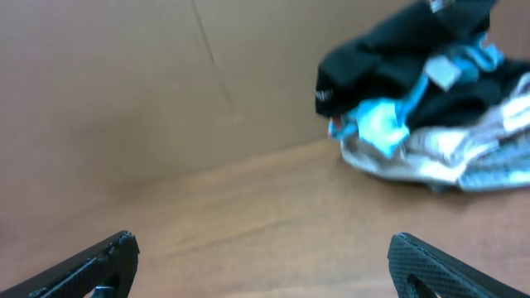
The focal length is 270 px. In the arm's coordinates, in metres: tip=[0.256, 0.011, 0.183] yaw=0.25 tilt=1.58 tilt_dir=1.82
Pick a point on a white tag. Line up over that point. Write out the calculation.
White tag: pixel (444, 73)
Spot straight below the gripper: below the image
Error right in the image ≈ 0.232 m
Error up in the image ≈ 0.292 m
Image right, in the arm's axes = (cos(yaw), sin(yaw)) = (cos(0.25), sin(0.25)) = (0.969, 0.247)
Image up, in the arm's axes = (-sin(yaw), cos(yaw)) = (-0.247, 0.969)
Move = error right × image right + error up × image up = 0.232 × (0.969, 0.247) + 0.292 × (-0.247, 0.969) = (0.153, 0.340) m
Target = tip + move = (0.256, 0.011) + (0.153, 0.340) = (0.409, 0.351) m
Distance to move = √(0.153² + 0.340²) = 0.373 m
Lined up before moving (within 0.02 m)? 0.373 ≥ 0.02, so no
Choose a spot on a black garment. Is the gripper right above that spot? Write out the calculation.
Black garment: pixel (370, 69)
Spot straight below the gripper: below the image
Error right in the image ≈ 0.142 m
Error up in the image ≈ 0.299 m
Image right, in the arm's axes = (cos(yaw), sin(yaw)) = (cos(0.25), sin(0.25)) = (0.969, 0.247)
Image up, in the arm's axes = (-sin(yaw), cos(yaw)) = (-0.247, 0.969)
Move = error right × image right + error up × image up = 0.142 × (0.969, 0.247) + 0.299 × (-0.247, 0.969) = (0.064, 0.325) m
Target = tip + move = (0.256, 0.011) + (0.064, 0.325) = (0.320, 0.336) m
Distance to move = √(0.064² + 0.325²) = 0.331 m
Lined up (within 0.02 m)? 0.331 ≥ 0.02, so no
